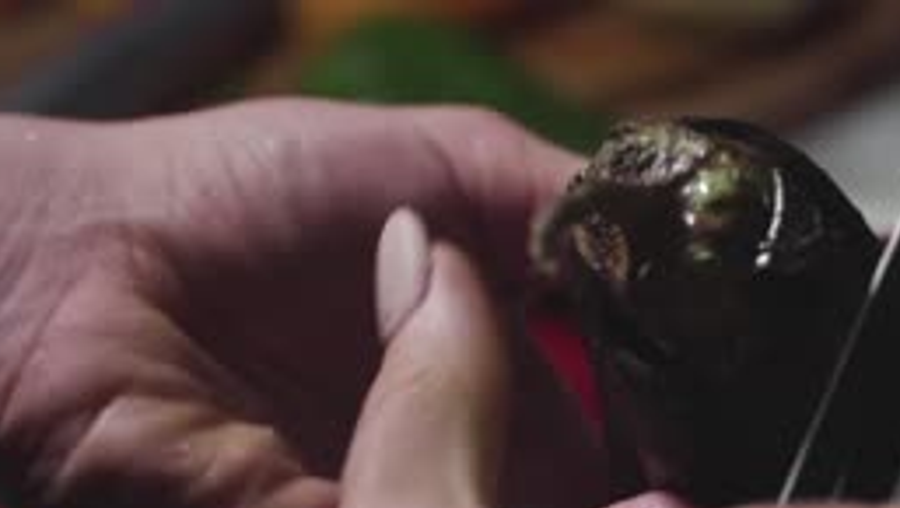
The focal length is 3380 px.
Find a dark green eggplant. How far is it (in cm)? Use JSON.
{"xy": [716, 303], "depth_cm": 67.0}
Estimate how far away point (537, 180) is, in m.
0.797
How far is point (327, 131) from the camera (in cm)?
78.1
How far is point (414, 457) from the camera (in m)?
0.626
